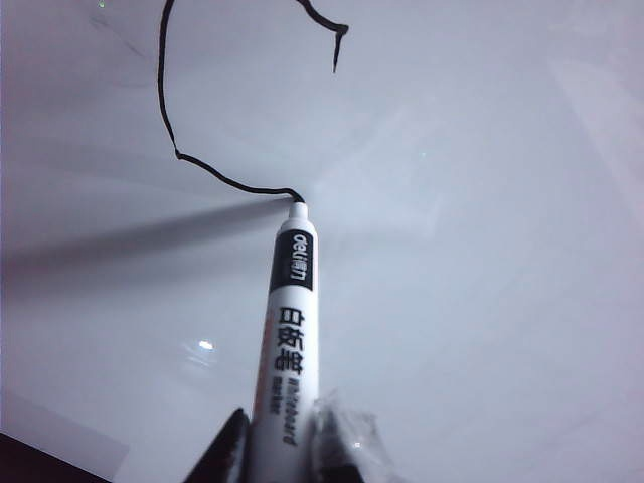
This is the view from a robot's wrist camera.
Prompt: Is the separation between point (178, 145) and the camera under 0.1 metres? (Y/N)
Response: N.

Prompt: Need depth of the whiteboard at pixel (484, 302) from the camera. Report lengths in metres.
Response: 0.192 metres.

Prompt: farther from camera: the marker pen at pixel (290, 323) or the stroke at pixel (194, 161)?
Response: The stroke.

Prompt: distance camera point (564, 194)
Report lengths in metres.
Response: 0.155 metres.

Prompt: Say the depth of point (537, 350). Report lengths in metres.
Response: 0.201 metres.

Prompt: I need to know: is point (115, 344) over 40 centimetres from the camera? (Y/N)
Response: N.

